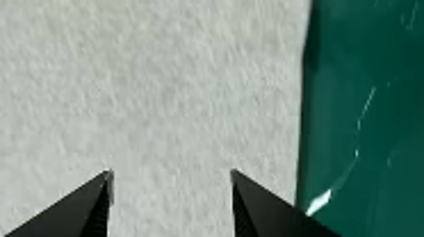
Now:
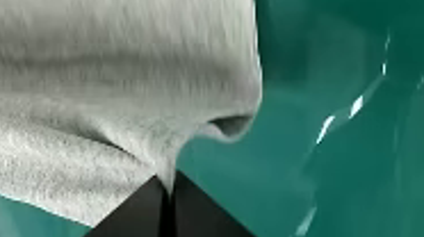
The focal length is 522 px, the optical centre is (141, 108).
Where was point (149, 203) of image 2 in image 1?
on the gripper
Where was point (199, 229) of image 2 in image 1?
on the gripper
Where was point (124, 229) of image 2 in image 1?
on the gripper
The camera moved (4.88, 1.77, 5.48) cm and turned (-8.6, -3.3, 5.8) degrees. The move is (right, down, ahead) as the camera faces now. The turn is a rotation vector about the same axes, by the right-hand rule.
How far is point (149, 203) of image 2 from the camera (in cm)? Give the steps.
Match in image 1: it moves with the camera, so can't triangulate
Estimated depth ≈ 13.8 cm
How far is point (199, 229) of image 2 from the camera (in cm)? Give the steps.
Match in image 1: it moves with the camera, so can't triangulate
Estimated depth ≈ 12.3 cm
